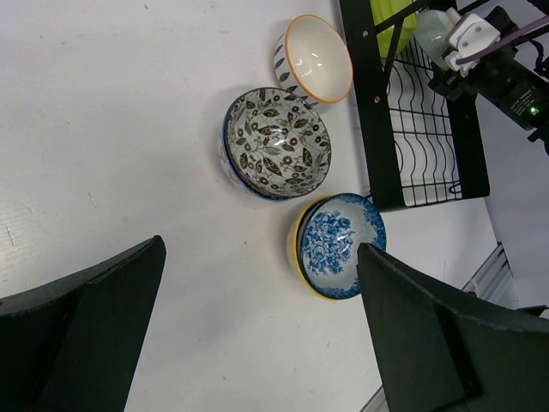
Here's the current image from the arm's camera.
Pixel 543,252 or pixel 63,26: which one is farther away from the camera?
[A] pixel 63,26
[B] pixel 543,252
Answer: [B]
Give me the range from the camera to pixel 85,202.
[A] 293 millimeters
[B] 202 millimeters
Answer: [A]
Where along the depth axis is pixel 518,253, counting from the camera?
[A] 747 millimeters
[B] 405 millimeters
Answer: [A]
